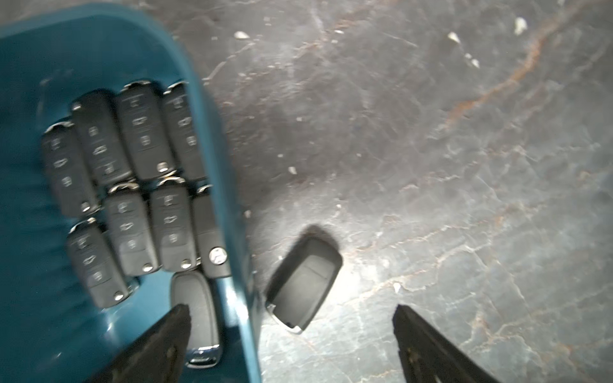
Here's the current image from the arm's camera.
<question>Cropping away the half of the image with the black car key at <67, 172>, which half would be kept, right or left? Answer in JSON.</question>
<answer>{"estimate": "right"}</answer>
<question>Which way should the camera turn, left or right, for the fob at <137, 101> to leave the frame before whatever is at the centre of the current view does? Answer in JSON.</question>
<answer>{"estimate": "right"}</answer>
<question>Were the photo printed and hung upside down on a wall, which of the black car key at <67, 172> or the fob would be seen nearer the ceiling? Answer in JSON.</question>
<answer>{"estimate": "the black car key"}</answer>
